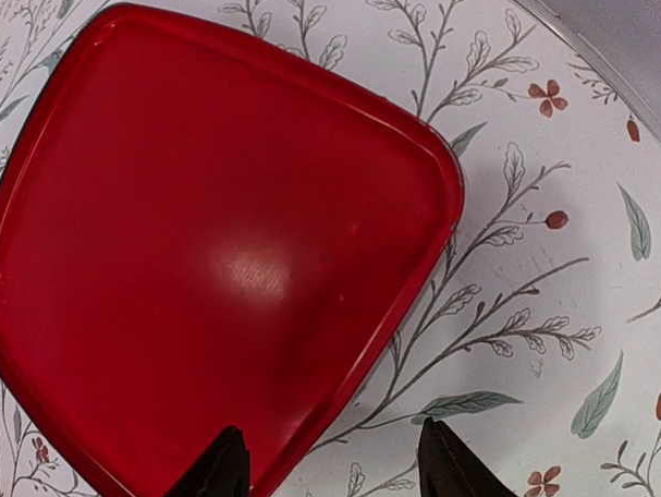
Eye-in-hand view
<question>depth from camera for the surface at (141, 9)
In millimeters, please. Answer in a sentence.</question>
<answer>The range from the camera to the surface at (141, 9) is 129 millimeters.</answer>
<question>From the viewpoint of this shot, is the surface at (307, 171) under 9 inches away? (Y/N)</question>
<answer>Y</answer>
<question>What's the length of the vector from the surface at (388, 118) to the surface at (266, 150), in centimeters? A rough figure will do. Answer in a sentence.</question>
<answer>The segment joining the surface at (388, 118) and the surface at (266, 150) has a length of 4 centimeters.</answer>
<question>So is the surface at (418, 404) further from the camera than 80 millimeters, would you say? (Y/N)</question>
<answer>Y</answer>
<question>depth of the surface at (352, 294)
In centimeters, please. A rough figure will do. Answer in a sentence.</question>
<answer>The surface at (352, 294) has a depth from the camera of 11 centimeters.</answer>
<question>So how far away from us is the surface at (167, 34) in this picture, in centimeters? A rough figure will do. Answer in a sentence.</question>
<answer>From the viewpoint of this photo, the surface at (167, 34) is 13 centimeters away.</answer>
